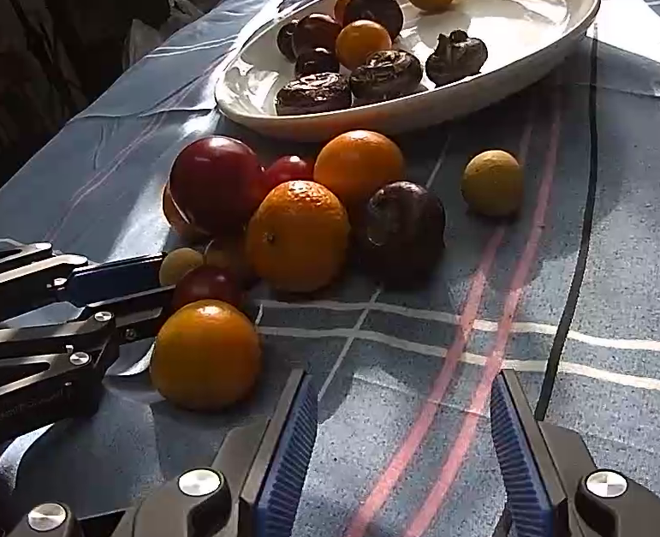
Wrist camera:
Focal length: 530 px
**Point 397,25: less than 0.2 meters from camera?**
no

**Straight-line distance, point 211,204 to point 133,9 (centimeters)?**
171.1 centimeters

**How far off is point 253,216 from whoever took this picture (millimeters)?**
204 millimeters

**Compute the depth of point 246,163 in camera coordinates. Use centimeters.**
20.5 centimeters

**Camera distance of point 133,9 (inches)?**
61.1 inches

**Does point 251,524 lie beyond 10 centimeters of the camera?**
no

